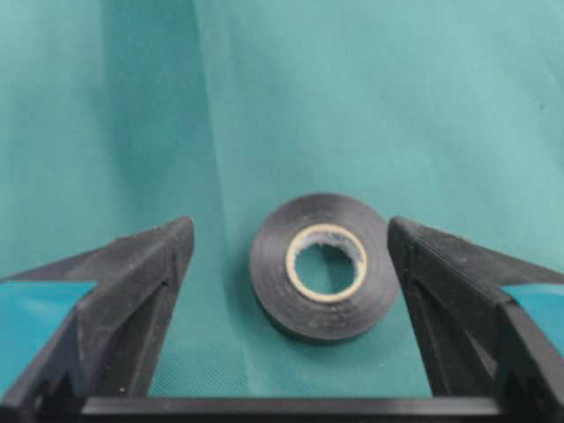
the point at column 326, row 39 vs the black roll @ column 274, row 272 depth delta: 8 centimetres
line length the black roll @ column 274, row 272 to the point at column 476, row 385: 14 centimetres
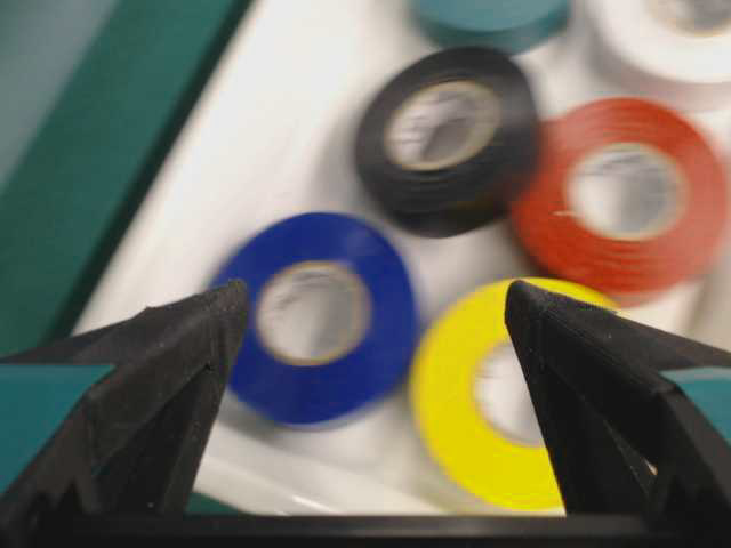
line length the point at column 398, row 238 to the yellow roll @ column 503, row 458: 9 centimetres
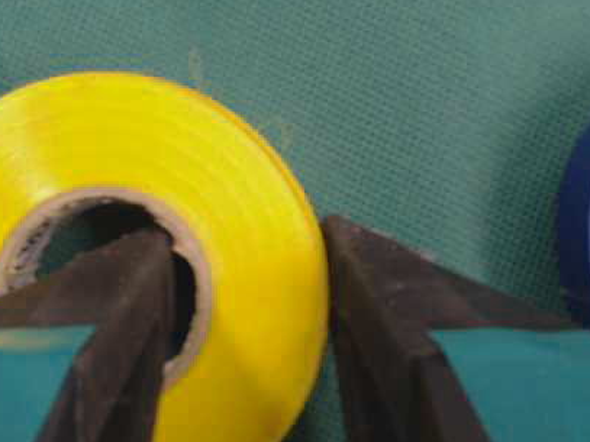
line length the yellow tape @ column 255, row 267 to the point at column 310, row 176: 3 centimetres
